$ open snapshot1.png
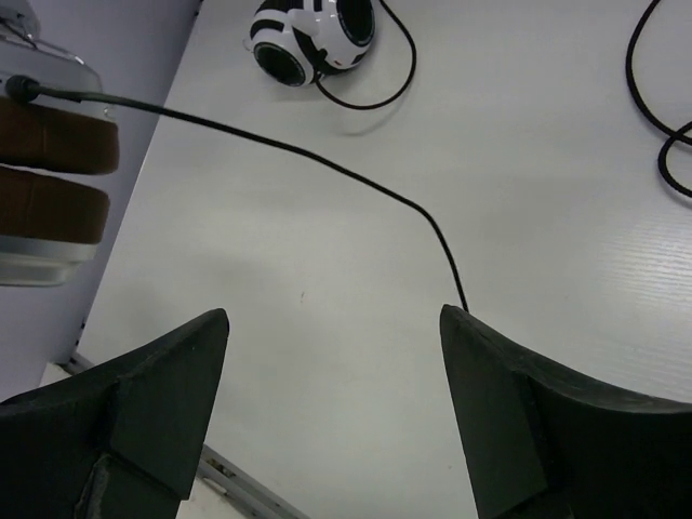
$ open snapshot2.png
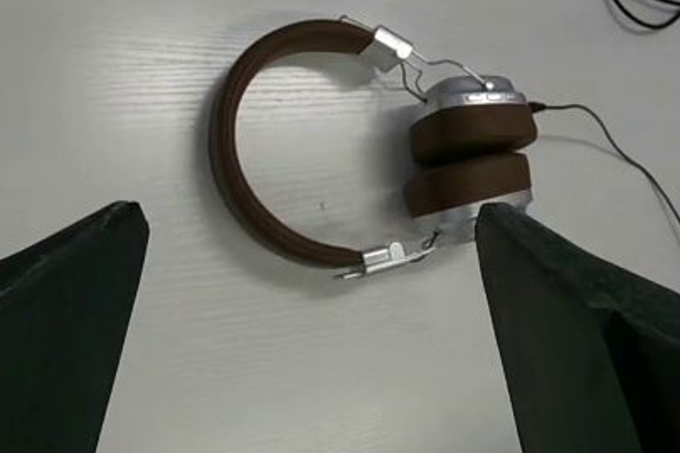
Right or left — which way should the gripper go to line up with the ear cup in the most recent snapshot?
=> right
